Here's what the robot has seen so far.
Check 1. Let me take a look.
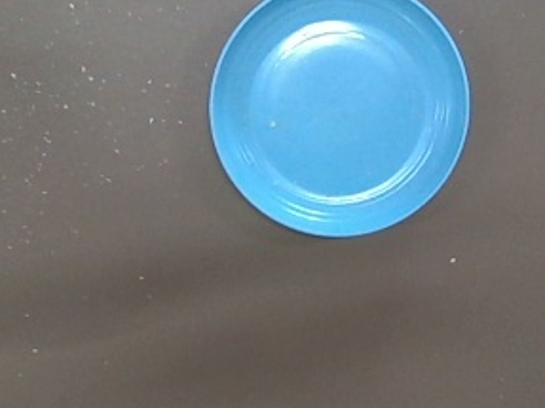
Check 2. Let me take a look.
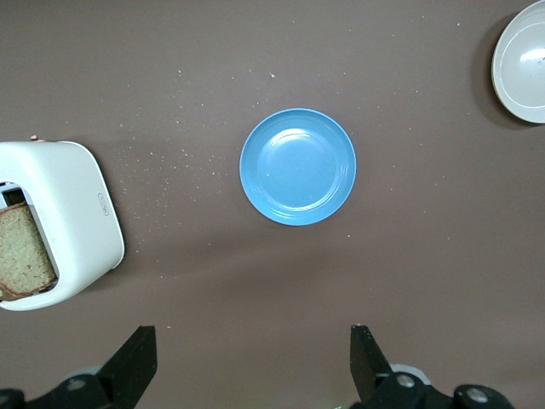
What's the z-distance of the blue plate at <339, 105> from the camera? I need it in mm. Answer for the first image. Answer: 573 mm.
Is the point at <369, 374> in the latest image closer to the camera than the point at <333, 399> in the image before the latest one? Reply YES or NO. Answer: YES.
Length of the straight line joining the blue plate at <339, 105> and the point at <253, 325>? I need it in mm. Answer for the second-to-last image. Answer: 194 mm.
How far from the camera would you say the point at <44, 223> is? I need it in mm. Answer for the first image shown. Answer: 593 mm.
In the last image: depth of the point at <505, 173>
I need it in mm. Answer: 600 mm.
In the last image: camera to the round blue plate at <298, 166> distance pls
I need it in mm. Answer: 574 mm.
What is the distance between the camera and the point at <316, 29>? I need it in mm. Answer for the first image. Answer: 560 mm.
